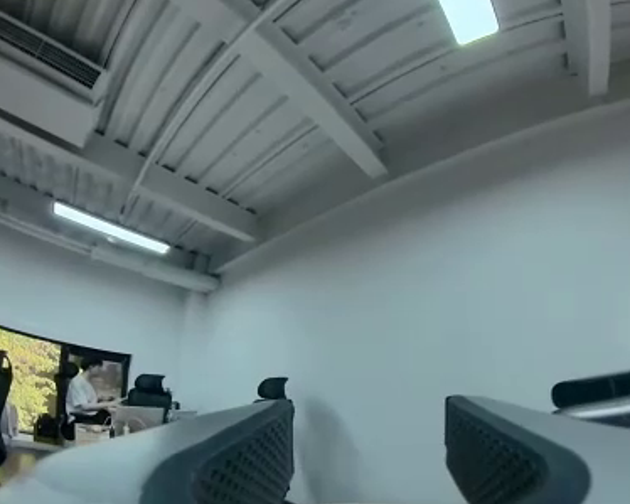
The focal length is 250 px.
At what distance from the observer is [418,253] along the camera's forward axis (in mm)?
1571

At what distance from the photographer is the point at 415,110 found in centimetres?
162.8

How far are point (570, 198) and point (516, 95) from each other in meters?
0.851

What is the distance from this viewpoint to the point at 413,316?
1.448m

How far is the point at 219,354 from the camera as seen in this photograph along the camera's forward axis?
112.66 inches

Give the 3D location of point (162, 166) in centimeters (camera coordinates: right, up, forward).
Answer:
(-144.4, 80.7, 226.5)

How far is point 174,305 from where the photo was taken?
3.609 meters

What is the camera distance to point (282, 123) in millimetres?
1869

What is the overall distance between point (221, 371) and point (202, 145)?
2335mm

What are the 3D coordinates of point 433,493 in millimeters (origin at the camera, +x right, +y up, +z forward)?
(601, -1353, 965)

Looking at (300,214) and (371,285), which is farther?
(300,214)

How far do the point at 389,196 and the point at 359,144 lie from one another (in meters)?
0.493

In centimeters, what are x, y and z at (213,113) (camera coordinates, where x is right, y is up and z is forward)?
(-78.6, 103.1, 180.3)

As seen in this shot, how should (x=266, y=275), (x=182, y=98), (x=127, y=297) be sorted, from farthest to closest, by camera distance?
1. (x=127, y=297)
2. (x=266, y=275)
3. (x=182, y=98)

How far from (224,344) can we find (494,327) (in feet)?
8.977

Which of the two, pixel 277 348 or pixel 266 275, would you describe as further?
pixel 266 275

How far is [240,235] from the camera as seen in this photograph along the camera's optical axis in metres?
2.778

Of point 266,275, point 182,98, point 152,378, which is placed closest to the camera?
point 182,98

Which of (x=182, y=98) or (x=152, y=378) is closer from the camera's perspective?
(x=182, y=98)

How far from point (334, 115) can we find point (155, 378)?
252.0 cm

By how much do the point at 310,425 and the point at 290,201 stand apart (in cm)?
204.3

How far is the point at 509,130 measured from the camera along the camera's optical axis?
1.256 m

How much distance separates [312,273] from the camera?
2.205 m
